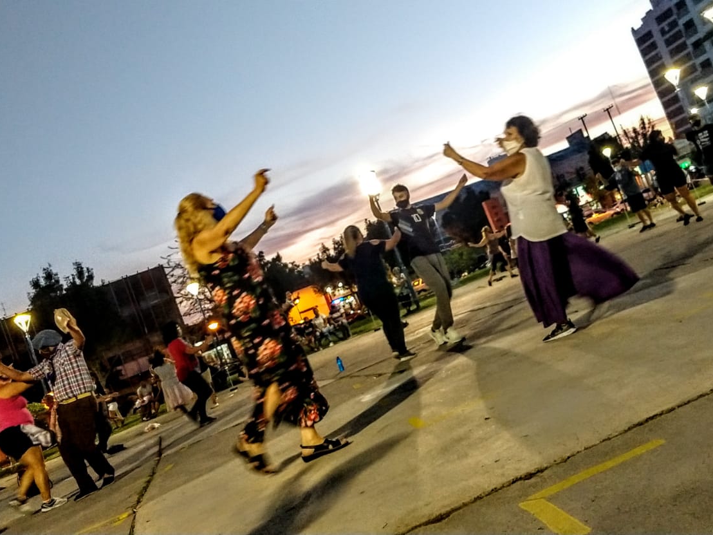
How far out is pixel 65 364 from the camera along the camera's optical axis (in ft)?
20.7

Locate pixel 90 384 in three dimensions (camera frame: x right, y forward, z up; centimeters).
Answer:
(-283, 653, -124)

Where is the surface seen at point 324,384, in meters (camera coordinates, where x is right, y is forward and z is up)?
(-0.43, 8.34, -1.58)

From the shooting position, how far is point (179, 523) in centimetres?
389

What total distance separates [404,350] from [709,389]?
4.65 m

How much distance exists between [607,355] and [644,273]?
329cm

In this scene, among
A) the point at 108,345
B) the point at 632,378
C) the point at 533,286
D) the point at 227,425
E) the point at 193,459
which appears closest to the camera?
the point at 632,378

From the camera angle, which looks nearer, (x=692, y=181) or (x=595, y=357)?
(x=595, y=357)

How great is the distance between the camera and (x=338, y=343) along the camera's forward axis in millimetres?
19899

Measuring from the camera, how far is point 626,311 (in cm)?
518

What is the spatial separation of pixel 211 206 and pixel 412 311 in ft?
57.4

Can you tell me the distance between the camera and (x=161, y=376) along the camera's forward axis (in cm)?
1174

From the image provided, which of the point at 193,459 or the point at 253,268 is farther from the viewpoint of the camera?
the point at 193,459

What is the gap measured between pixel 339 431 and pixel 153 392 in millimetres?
14634

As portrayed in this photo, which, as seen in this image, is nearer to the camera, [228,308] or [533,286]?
[228,308]

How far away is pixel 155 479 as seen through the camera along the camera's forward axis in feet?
19.4

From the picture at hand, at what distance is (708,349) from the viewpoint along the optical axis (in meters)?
3.39

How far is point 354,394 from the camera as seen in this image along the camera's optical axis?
6282 millimetres

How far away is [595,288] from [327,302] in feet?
137

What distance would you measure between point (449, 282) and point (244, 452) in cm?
348

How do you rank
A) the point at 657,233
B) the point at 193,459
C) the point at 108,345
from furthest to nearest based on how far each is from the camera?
the point at 108,345 → the point at 657,233 → the point at 193,459

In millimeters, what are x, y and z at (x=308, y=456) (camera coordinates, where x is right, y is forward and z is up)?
(-319, 4109, -1257)

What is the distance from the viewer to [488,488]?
2.59 m
